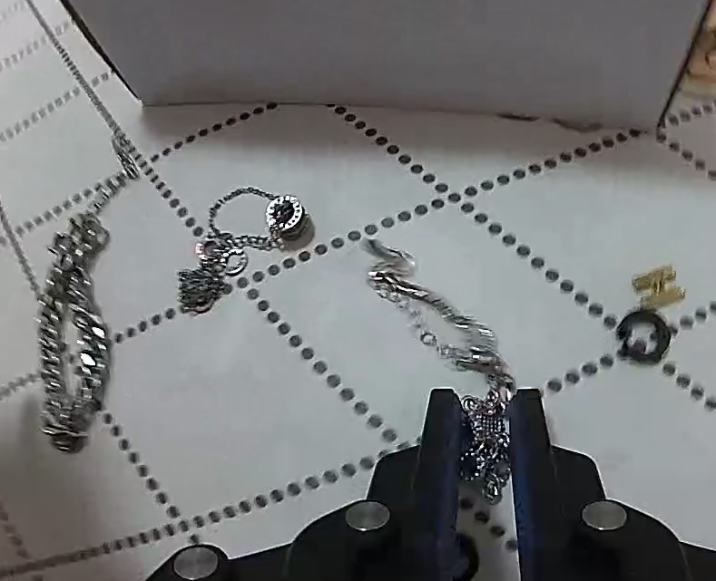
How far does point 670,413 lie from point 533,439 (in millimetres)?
46

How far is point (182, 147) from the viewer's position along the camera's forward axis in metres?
0.176

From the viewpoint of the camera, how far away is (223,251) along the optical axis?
15.8 centimetres

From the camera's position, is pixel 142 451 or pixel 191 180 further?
pixel 191 180

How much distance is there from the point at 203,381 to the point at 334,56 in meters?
0.095

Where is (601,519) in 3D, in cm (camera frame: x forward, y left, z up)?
(7.3, -3.5, -3.5)

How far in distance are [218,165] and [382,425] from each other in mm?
95

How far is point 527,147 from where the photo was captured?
0.492ft

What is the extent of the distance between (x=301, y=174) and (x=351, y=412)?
2.78 inches

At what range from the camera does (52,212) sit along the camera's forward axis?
0.181m

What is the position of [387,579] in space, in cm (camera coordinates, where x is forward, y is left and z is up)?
(7.3, -0.2, -4.2)

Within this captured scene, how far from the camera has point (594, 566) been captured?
0.068m

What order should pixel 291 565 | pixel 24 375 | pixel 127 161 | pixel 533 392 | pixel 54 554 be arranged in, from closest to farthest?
pixel 291 565 < pixel 533 392 < pixel 54 554 < pixel 24 375 < pixel 127 161

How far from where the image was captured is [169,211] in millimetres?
168

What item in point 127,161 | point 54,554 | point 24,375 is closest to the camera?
point 54,554

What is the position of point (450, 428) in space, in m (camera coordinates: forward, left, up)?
(0.106, -0.017, -0.027)

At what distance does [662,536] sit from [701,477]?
0.058 meters

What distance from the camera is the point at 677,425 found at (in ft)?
0.379

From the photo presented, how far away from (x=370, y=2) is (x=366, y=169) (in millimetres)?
49

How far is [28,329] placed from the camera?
166 mm

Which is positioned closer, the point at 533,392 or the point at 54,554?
the point at 533,392

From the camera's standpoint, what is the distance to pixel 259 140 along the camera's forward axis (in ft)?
0.558
